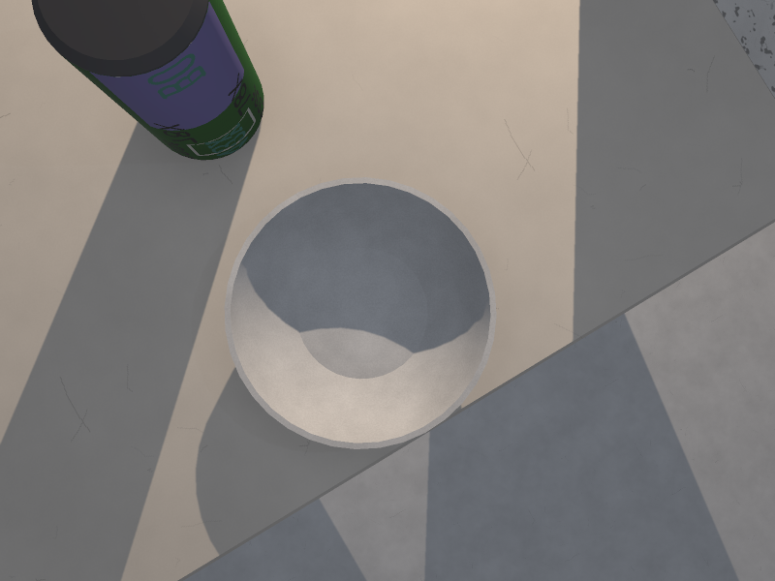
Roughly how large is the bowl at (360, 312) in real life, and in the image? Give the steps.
True span ≈ 13.6 cm
Edges: (360, 177), (360, 448)
Apparent span = 448 - 177 = 271 px
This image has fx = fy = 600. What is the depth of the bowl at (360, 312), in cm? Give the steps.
Distance from the camera = focal length · true span / apparent span = 600 · 13.6 / 271 = 30.1 cm
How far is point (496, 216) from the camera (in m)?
0.34
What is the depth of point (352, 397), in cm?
32.3
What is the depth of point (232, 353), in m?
0.30
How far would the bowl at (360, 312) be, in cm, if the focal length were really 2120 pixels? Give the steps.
Distance from the camera = focal length · true span / apparent span = 2120 · 13.6 / 271 = 106.4 cm
